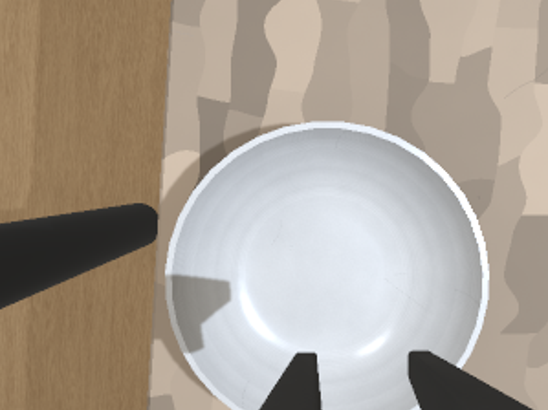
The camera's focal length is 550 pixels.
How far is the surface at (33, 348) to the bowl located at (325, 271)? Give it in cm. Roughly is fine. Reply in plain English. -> Approximately 106 centimetres.
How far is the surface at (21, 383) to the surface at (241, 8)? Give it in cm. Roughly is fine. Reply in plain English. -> Approximately 113 centimetres.
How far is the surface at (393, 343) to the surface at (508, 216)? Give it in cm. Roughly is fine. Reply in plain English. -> Approximately 9 centimetres.
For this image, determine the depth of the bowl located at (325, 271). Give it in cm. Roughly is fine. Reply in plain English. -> I'd estimate 28 centimetres.
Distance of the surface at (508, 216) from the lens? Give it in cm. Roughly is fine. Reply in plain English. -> 28 centimetres or so.
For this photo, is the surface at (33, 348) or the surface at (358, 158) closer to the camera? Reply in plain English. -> That would be the surface at (358, 158).
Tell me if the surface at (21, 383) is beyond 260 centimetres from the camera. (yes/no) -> No
